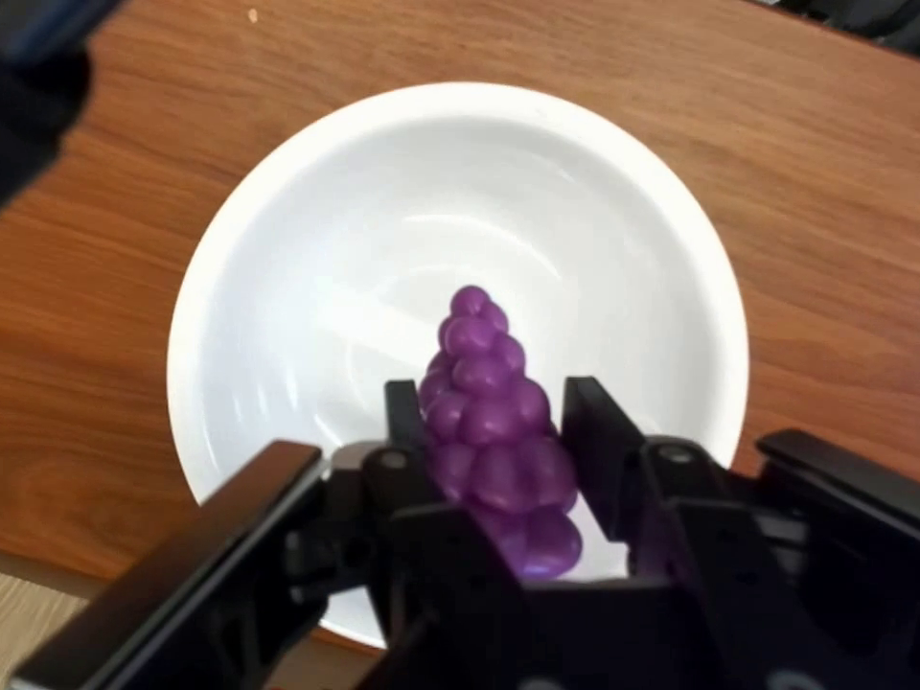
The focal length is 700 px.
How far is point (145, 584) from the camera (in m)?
0.094
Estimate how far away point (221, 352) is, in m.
0.264
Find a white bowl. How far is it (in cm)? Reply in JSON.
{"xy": [452, 185], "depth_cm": 27.5}
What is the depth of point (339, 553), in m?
0.117
